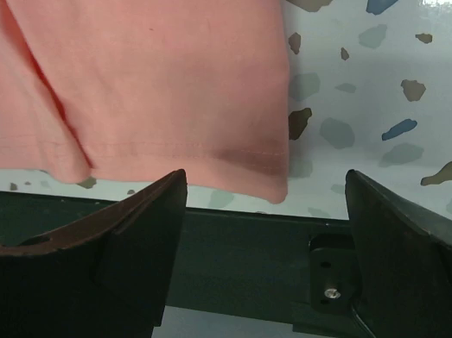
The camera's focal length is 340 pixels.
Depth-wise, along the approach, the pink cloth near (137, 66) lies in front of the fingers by 0.04m.
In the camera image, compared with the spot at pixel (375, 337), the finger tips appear higher.
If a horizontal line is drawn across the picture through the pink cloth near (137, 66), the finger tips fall below it.
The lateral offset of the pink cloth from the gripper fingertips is 0.06m to the left.
